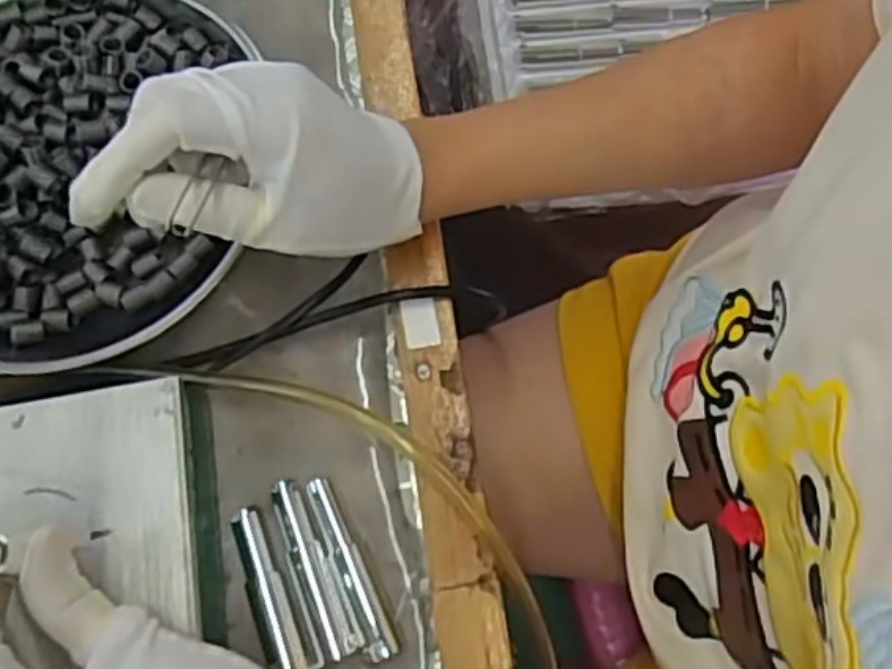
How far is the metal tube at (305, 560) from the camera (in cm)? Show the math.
Endpoints: (284, 479), (333, 662)
Real size ≈ 8.3 cm
Size in pixels = √((333 - 284)² + (662 - 479)²) = 189 px
Focal length ≈ 900 px
Depth = focal length × real size / size in pixels = 900 × 8.3 / 189 = 39.5 cm
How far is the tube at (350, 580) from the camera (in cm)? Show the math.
Endpoints: (315, 477), (387, 660)
Real size ≈ 8.6 cm
Size in pixels = √((387 - 315)² + (660 - 477)²) = 197 px
Depth = focal length × real size / size in pixels = 900 × 8.6 / 197 = 39.3 cm
